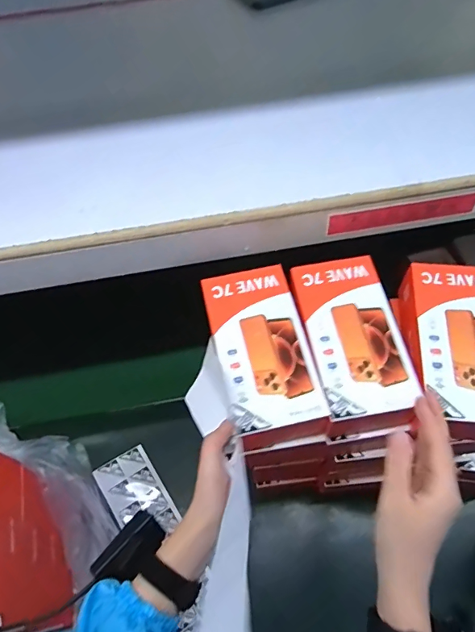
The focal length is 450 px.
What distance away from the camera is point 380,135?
564 millimetres

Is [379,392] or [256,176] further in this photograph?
[256,176]

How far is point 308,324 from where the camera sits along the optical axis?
47.0cm

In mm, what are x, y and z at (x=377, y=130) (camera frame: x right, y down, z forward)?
(177, -234, 563)

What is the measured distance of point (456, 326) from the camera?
0.462 meters

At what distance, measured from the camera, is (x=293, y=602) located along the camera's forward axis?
855 millimetres

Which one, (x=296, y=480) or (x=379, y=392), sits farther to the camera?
(x=296, y=480)

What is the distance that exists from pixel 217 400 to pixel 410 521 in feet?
0.667

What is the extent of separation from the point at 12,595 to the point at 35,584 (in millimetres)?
61

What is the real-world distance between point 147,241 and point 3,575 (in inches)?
14.83

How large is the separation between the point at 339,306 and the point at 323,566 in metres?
0.631

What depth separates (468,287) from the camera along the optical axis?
486 millimetres

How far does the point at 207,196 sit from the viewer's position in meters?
0.600

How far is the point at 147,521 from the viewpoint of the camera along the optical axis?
0.433m

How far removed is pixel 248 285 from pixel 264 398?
0.431 ft

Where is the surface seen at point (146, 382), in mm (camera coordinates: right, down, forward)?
(-164, 120, 814)

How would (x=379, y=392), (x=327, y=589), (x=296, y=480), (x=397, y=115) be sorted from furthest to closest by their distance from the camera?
(x=327, y=589), (x=296, y=480), (x=397, y=115), (x=379, y=392)

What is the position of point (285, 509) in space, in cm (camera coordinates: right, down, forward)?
(10.6, 42.5, 97.8)

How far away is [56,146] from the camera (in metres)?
0.543

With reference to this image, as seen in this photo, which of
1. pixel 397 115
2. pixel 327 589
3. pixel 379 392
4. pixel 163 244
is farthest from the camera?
pixel 327 589

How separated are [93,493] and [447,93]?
29.17 inches

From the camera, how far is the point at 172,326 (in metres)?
0.816
